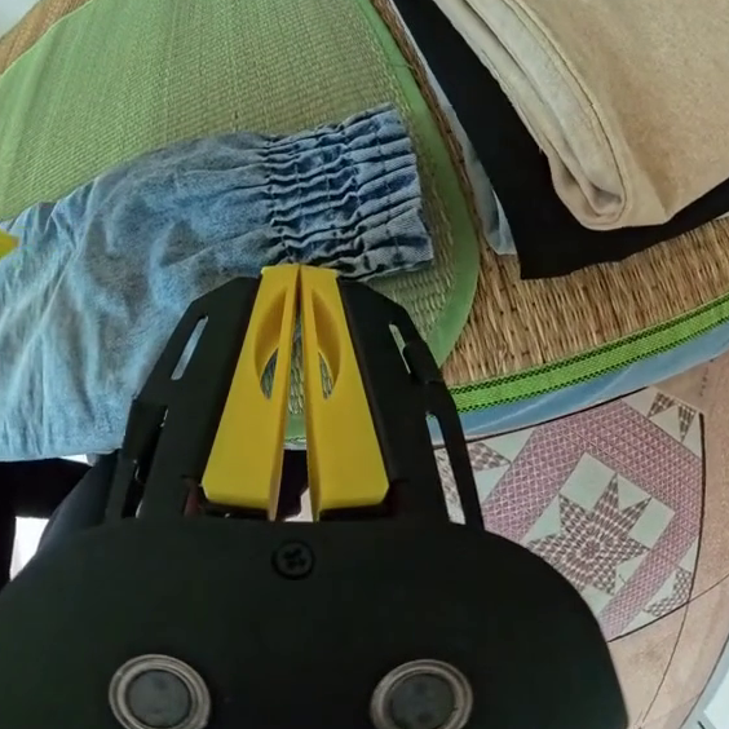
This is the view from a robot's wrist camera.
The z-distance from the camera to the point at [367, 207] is 19 cm.
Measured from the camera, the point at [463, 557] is 6 cm away.
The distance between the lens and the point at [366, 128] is 19 cm.
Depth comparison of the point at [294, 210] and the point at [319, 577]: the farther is the point at [294, 210].
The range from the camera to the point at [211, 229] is 21 cm.
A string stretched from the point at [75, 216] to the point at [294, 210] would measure 22 cm.
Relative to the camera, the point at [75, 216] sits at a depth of 23 cm.
